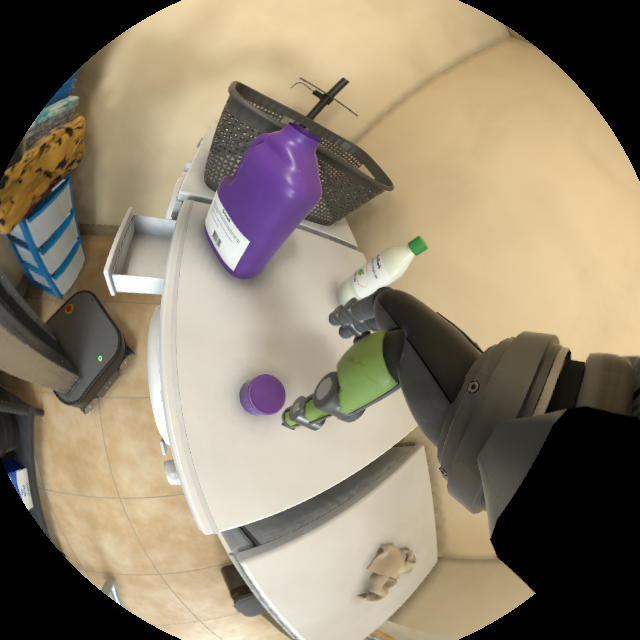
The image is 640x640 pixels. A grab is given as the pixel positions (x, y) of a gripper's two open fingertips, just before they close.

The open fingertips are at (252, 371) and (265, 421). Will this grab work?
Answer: Yes

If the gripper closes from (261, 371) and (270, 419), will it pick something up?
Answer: Yes

